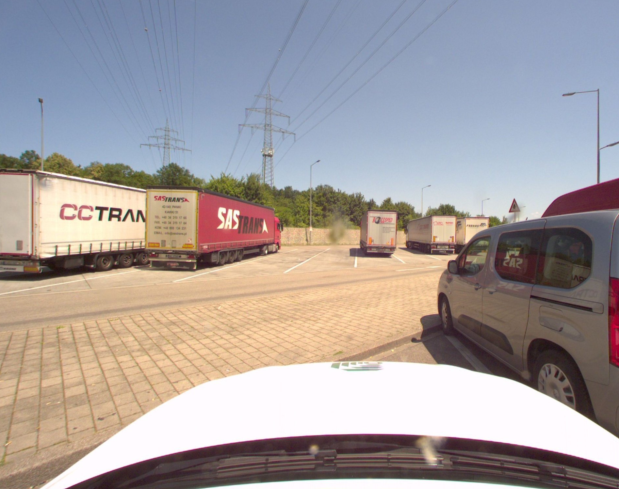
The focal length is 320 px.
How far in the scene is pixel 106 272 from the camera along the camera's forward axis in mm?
15964

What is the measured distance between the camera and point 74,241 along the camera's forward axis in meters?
14.5

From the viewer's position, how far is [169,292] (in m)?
10.1

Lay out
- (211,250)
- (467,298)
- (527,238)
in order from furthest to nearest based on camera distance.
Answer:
(211,250) > (467,298) > (527,238)

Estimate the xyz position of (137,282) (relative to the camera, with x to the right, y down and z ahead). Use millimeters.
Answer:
(-6393, 1415, 13080)

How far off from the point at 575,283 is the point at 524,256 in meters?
0.78

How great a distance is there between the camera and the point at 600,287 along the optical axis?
6.14 ft

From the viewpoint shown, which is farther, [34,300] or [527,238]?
[34,300]

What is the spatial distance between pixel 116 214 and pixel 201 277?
5.73 m

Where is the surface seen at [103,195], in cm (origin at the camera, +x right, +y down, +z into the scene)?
(-915, -219, 1578)

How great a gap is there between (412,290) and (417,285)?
3.18 feet

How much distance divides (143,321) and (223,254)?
13260mm

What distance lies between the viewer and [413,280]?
1075 cm

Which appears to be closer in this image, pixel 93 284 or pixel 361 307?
pixel 361 307

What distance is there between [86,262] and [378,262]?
15.9 m

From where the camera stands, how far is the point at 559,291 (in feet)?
7.35

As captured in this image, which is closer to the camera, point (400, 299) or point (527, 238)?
point (527, 238)

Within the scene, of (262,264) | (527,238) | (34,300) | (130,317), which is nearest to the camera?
(527,238)

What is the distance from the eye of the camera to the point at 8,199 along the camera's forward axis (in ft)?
42.8

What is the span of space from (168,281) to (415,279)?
31.2 ft

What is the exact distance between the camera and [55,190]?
1361 centimetres

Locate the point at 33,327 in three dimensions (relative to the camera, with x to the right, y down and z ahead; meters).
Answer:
(-4.24, 1.29, 5.63)

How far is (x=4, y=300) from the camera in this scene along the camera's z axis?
985 centimetres
